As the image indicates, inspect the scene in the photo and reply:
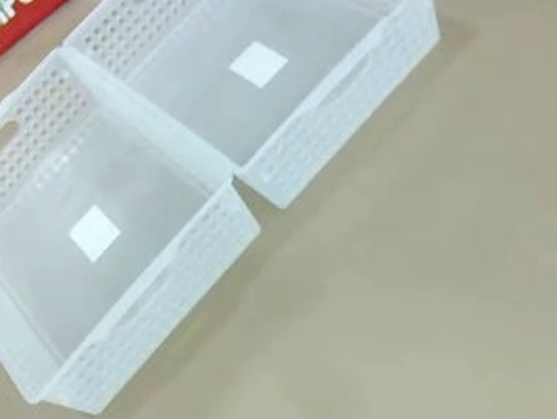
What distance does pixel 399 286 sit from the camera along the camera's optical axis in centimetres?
50.5

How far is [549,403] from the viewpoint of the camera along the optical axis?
0.423 metres

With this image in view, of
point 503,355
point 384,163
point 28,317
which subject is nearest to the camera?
point 503,355

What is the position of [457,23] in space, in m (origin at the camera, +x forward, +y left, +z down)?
(0.599, -0.146, -0.154)

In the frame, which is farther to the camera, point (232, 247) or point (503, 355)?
point (232, 247)

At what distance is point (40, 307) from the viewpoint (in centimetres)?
63.6

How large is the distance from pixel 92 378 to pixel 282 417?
143 millimetres

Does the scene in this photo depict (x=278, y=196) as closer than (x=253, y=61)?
Yes

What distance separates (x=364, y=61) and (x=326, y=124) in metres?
0.053

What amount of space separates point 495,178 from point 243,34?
0.298m

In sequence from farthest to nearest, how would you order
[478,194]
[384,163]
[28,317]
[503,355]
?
[28,317] → [384,163] → [478,194] → [503,355]

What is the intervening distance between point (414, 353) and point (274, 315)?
109 millimetres

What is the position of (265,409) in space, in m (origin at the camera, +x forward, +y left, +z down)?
(0.500, 0.009, 0.135)

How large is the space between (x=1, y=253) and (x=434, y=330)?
0.428 meters

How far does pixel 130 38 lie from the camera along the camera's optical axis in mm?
727

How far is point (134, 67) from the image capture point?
0.737 m

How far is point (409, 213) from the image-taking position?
53.0cm

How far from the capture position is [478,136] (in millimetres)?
538

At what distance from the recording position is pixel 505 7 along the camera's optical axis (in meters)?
0.588

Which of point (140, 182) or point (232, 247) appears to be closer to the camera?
point (232, 247)

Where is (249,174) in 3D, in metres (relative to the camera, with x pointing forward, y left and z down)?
(0.525, 0.020, -0.025)

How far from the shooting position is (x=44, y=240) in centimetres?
67.6

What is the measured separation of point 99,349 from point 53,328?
0.414 feet
